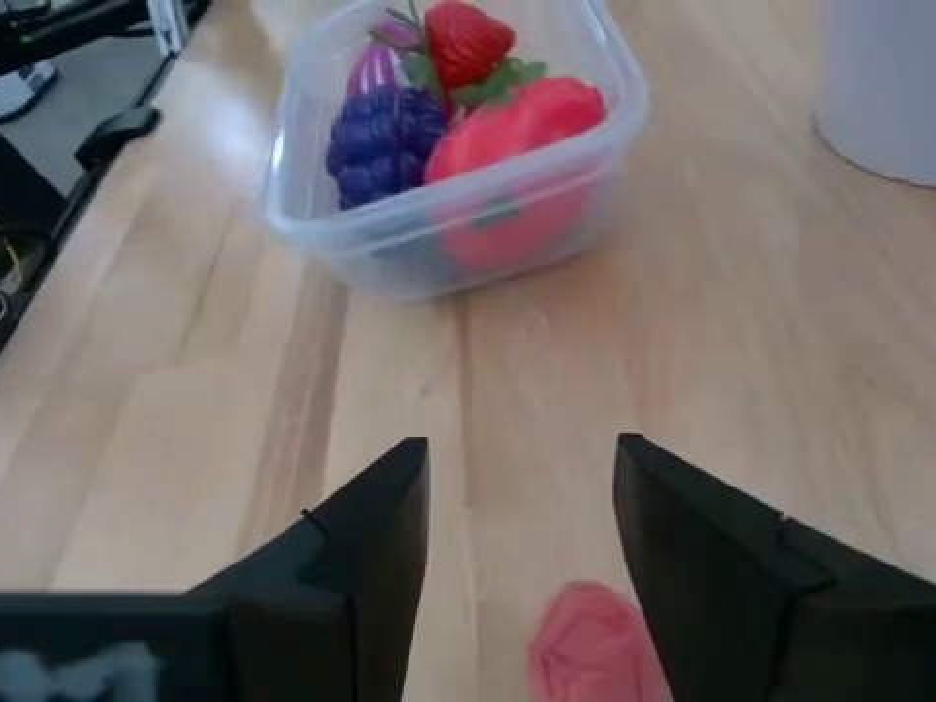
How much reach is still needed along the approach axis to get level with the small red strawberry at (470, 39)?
0.169 m
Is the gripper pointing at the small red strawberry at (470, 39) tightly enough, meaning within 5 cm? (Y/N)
N
